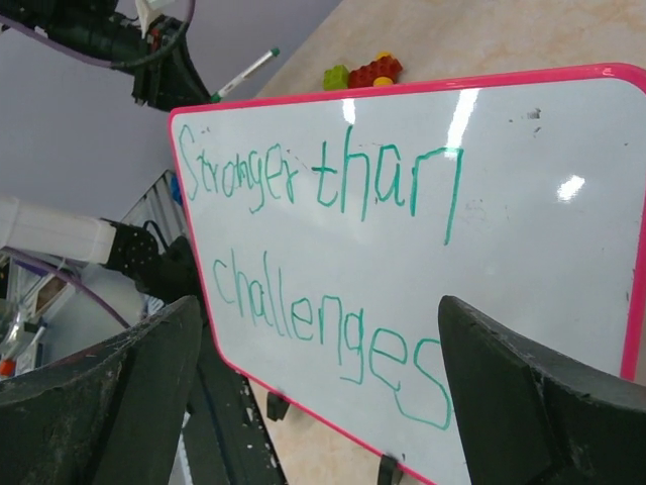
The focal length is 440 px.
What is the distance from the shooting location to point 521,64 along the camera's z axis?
49.0 centimetres

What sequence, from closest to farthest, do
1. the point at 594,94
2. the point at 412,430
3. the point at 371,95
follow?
the point at 594,94 → the point at 371,95 → the point at 412,430

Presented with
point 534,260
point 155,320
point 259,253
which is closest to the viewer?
point 155,320

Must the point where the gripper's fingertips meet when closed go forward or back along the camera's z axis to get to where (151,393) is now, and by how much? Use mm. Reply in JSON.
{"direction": "back", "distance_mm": 45}

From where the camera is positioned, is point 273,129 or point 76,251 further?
point 76,251

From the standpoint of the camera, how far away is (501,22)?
534 millimetres

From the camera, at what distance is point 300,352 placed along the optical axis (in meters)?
0.41

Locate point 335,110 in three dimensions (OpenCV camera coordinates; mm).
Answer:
(9, -87, 290)

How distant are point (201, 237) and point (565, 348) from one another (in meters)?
0.37

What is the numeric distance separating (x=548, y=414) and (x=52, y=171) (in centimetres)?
91.3

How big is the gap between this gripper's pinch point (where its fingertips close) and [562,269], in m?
0.14

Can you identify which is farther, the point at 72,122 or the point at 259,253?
the point at 72,122

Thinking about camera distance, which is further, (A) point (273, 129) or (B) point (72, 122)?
(B) point (72, 122)

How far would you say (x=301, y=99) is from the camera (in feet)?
1.01

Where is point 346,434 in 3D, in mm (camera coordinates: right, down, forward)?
(22, 177, 400)

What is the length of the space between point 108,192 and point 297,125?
683 millimetres

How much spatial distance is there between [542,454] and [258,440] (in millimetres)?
469

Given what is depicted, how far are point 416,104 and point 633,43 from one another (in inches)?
13.03

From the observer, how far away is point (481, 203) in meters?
0.24

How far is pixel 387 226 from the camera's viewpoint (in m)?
0.29

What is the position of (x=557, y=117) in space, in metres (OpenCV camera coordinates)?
(0.107, -0.057, 0.196)

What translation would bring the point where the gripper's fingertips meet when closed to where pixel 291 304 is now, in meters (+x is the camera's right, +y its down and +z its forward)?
(-0.028, 0.035, 0.248)

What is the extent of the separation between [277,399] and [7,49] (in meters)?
0.66

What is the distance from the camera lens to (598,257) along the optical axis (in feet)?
0.66

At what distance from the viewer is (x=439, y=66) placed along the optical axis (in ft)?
1.85

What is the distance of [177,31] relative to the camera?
518 millimetres

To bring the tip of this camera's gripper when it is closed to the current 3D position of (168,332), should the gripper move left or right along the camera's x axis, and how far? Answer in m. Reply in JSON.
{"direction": "left", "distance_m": 0.040}
